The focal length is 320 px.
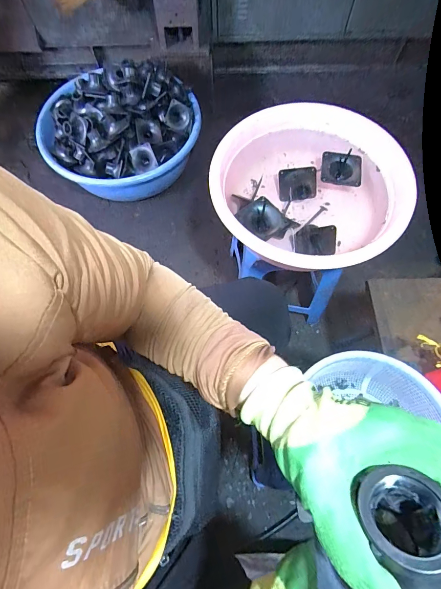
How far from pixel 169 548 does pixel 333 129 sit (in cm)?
88.8

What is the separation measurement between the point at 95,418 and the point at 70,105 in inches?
56.35

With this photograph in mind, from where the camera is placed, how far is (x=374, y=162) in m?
0.78

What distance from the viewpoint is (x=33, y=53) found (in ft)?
5.43

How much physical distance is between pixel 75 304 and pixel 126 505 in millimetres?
126

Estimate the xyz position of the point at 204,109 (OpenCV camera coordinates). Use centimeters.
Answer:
(-8.7, -100.1, 172.6)

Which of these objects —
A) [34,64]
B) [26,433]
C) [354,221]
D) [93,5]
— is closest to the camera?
[26,433]

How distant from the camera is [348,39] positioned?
1.63 metres

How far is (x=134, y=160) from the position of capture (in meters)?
1.20

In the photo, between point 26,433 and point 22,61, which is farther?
point 22,61

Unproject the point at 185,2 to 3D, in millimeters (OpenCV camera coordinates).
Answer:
(-135, -1143, 1248)

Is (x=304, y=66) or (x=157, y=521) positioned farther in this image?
(x=304, y=66)

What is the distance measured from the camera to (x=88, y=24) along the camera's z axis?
144.4cm

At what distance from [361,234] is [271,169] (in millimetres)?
276

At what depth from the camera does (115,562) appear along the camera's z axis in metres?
0.18

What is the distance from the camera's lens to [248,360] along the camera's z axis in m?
0.25

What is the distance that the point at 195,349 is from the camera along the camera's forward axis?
27.3 cm

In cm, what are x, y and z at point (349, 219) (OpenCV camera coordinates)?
(31.3, -18.1, 77.5)

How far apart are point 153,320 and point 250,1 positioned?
1.75 meters

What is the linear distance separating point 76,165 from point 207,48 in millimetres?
873

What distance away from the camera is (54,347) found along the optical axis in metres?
0.16

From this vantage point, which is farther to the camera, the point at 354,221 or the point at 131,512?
the point at 354,221

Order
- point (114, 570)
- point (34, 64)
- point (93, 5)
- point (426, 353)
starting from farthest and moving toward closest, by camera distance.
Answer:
point (34, 64) → point (93, 5) → point (426, 353) → point (114, 570)
